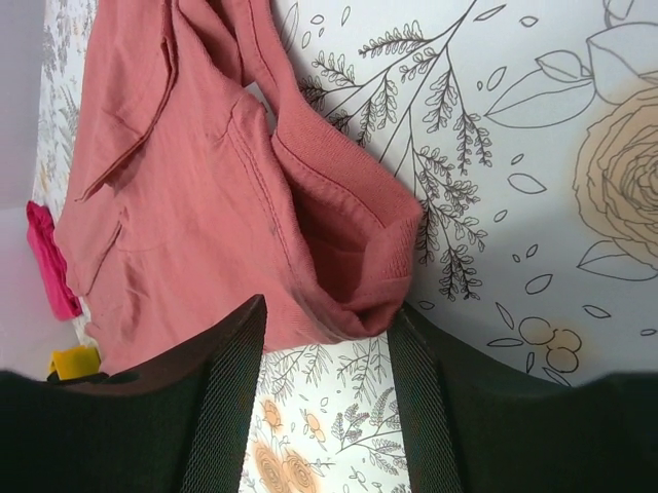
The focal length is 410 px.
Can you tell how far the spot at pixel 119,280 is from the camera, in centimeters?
43.6 cm
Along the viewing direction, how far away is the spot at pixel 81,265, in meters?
0.563 m
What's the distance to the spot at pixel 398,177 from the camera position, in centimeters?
13.5 cm
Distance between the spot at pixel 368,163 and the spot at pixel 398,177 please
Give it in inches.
0.4 in
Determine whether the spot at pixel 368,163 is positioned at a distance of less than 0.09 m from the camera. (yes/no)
no
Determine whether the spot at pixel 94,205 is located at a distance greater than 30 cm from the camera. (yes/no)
yes
